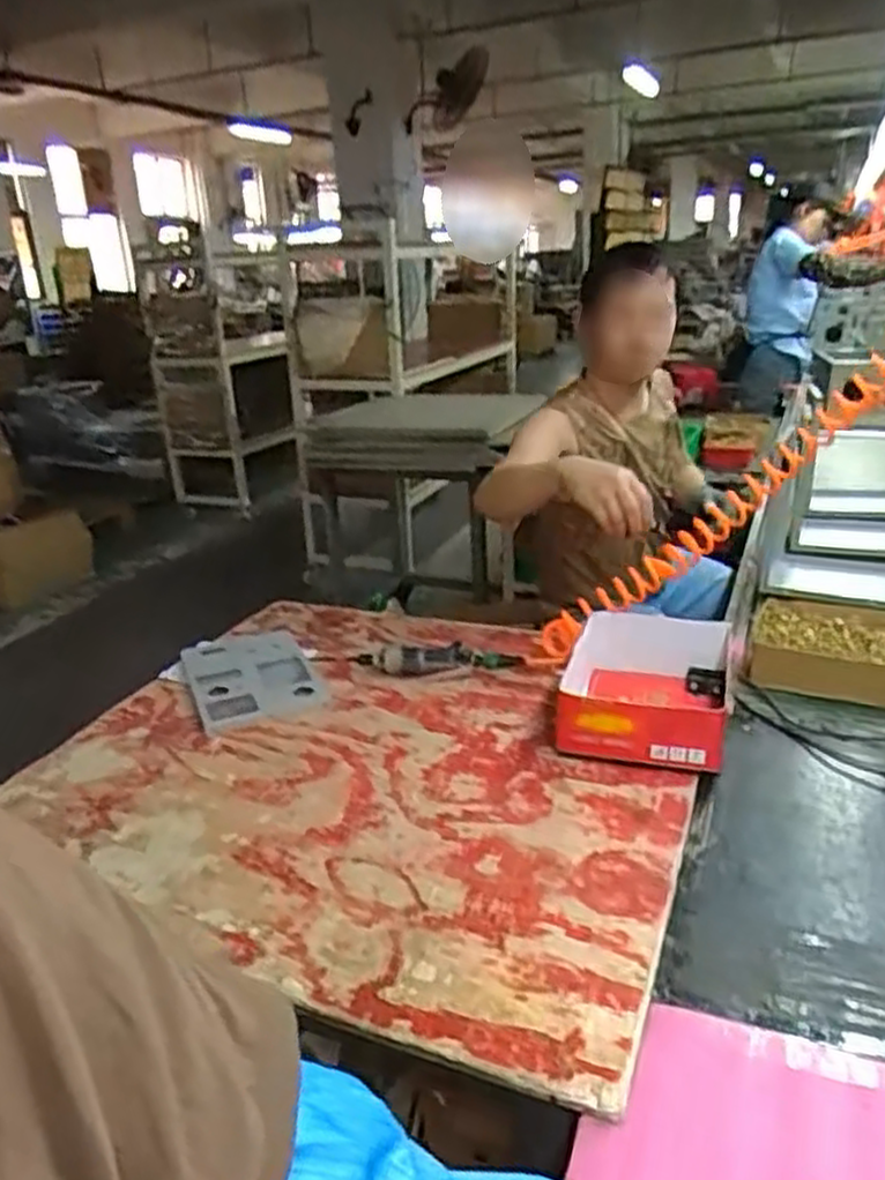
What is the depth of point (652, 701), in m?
1.06
